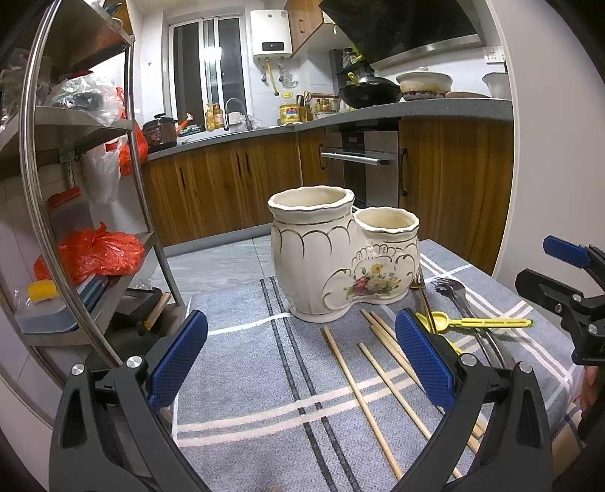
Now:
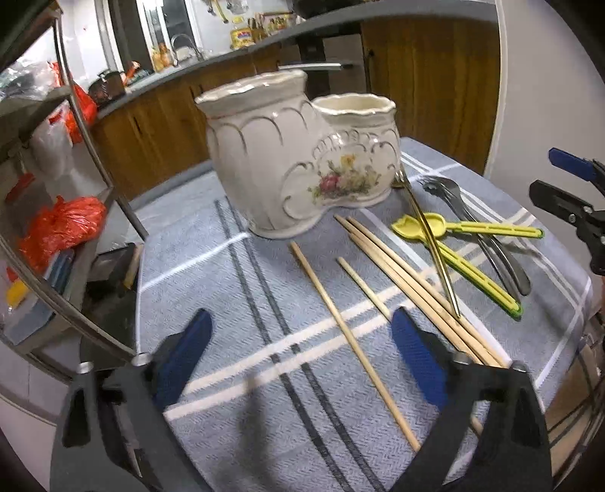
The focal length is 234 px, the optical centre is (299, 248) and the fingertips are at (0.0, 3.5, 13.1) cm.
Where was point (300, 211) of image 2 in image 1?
[335, 304]
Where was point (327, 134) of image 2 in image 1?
[364, 246]
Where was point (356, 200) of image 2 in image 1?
[379, 298]
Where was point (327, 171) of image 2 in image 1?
[360, 275]
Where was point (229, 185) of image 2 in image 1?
[284, 275]
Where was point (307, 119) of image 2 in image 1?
[351, 234]
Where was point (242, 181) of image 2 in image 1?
[296, 276]
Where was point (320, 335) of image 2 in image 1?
[339, 398]
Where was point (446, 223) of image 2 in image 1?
[449, 320]
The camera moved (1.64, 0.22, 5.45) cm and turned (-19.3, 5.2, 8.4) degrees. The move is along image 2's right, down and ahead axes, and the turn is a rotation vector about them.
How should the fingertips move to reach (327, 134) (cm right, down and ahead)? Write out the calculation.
In image 1: (364, 246)
Lens distortion: too large to triangulate
Estimated depth ≈ 16.2 cm
Right of the camera ≈ 2.1 cm
Down from the camera ≈ -8.7 cm
Offset = (right, down, depth) − fingertips = (2.1, -8.7, 16.2) − (0.0, 3.5, 13.1) = (2.1, -12.2, 3.1) cm
Between the fingers? no
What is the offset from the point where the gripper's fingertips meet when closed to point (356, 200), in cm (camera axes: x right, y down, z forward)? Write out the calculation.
In image 1: (379, 298)
Lens distortion: small
With the camera's turn undone = (379, 298) rotated by (19.3, -5.2, -8.4) degrees = (356, 208)
Shift in y = 208 − 200 = 8 px, too small to triangulate
Estimated depth ≈ 21.3 cm
Right of the camera ≈ 5.4 cm
Down from the camera ≈ -4.5 cm
Offset = (right, down, depth) − fingertips = (5.4, -4.5, 21.3) − (0.0, 3.5, 13.1) = (5.4, -8.0, 8.2) cm
Between the fingers? no
